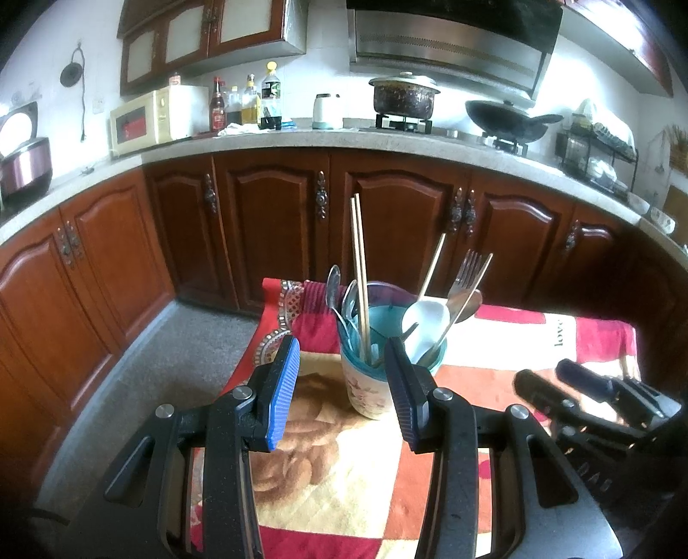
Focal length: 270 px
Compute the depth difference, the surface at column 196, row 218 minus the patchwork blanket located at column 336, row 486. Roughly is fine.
26 in

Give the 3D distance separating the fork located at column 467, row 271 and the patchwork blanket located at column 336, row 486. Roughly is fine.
11 in

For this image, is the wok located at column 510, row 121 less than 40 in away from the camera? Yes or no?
yes

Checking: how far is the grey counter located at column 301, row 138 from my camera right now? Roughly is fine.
26 in

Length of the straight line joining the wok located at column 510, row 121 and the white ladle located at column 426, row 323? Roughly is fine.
33 in

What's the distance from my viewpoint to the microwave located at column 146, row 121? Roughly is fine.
32 in

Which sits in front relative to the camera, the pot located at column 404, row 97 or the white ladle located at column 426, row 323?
the white ladle

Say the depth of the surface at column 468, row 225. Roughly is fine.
28 in

